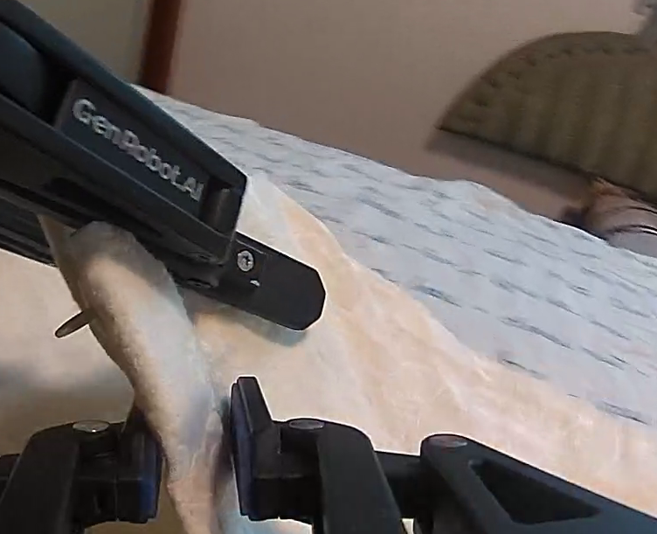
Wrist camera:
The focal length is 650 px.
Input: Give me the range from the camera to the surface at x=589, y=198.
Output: 133.7 centimetres.
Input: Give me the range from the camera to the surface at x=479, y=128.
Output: 143.4 centimetres.
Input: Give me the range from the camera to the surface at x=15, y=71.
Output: 8.0 centimetres.
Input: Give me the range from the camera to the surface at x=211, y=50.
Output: 167.5 centimetres.
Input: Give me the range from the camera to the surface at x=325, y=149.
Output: 72.9 centimetres.
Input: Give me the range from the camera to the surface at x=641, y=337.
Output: 44.2 centimetres.
